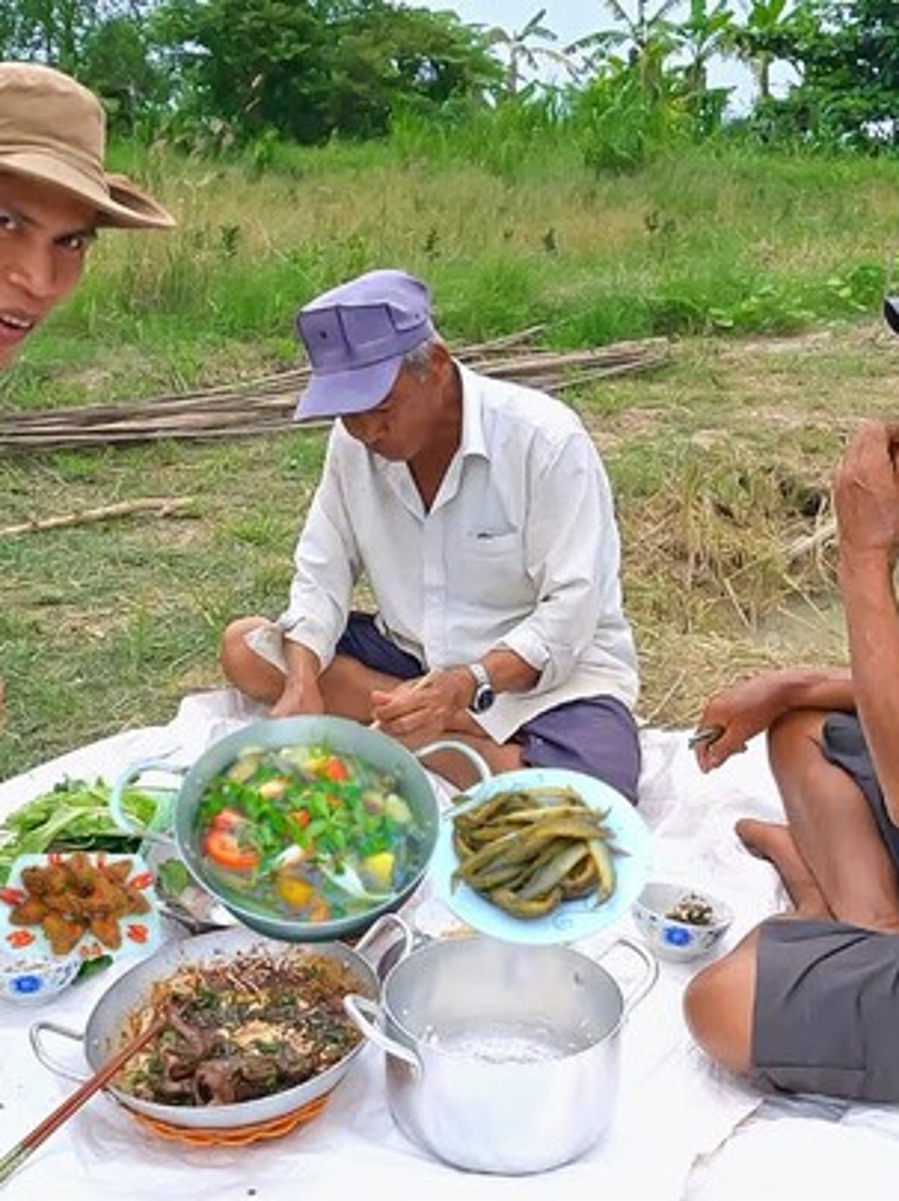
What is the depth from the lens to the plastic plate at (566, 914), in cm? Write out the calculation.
Opposite edges: (432, 856), (653, 856)
Actual size parallel to the image plane ≈ 34.9 cm
Apparent size = 653 − 432 = 221 px
Focal length ≈ 1490 px
Depth = focal length × actual size / apparent size = 1490 × 34.9 / 221 = 235.3 cm
